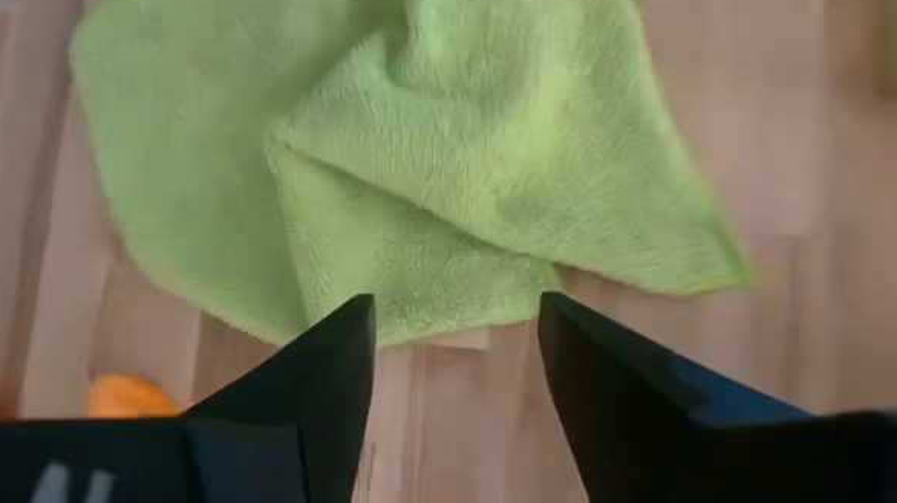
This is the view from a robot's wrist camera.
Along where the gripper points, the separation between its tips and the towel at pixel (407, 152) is 10.7 centimeters.
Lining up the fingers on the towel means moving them 1.4 centimeters to the left and 1.4 centimeters up.
